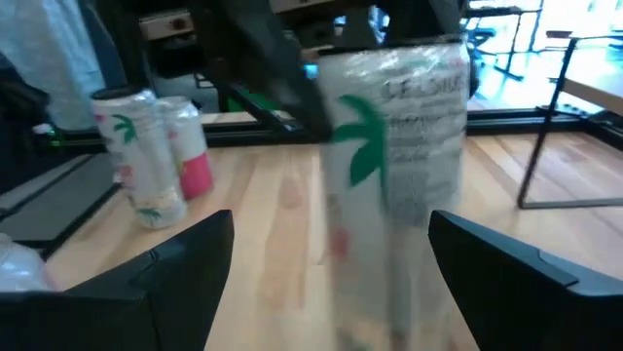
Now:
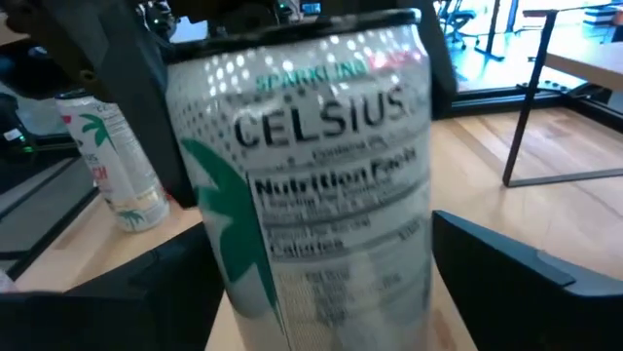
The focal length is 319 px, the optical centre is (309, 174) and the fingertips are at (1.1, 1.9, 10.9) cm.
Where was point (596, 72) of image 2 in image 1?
[615, 101]
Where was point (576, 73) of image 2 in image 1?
[596, 100]
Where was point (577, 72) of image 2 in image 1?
[597, 99]
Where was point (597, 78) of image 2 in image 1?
[613, 106]
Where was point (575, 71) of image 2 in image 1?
[595, 98]
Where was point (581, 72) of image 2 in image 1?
[600, 100]
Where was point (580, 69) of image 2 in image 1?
[600, 97]
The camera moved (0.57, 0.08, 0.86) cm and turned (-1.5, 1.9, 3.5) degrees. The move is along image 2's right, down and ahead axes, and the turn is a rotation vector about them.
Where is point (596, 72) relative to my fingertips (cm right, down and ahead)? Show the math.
In image 1: (615, 101)
Lens distortion: small
Without the rotation = (615, 101) rotated by (1.5, -1.9, -3.5) degrees = (592, 77)
Shift in y = 77 - 72 = 5 px, too small to triangulate
Depth ≈ 23.0 cm
Right of the camera ≈ 21.0 cm
Down from the camera ≈ -7.5 cm
From the fingertips = (right, down, depth) - fingertips = (21.0, -7.5, 23.0) - (1.1, 1.9, 10.9) = (19.9, -9.4, 12.1) cm
Would closing now pinch that exact spot? no
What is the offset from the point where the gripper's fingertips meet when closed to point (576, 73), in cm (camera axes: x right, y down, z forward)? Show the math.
In image 1: (596, 100)
Lens distortion: small
Without the rotation = (596, 100) rotated by (1.5, -1.9, -3.5) degrees = (574, 77)
Shift in y = 77 - 73 = 4 px, too small to triangulate
Depth ≈ 24.6 cm
Right of the camera ≈ 21.0 cm
Down from the camera ≈ -7.9 cm
From the fingertips = (right, down, depth) - fingertips = (21.0, -7.9, 24.6) - (1.1, 1.9, 10.9) = (19.9, -9.8, 13.7) cm
Would closing now pinch that exact spot? no
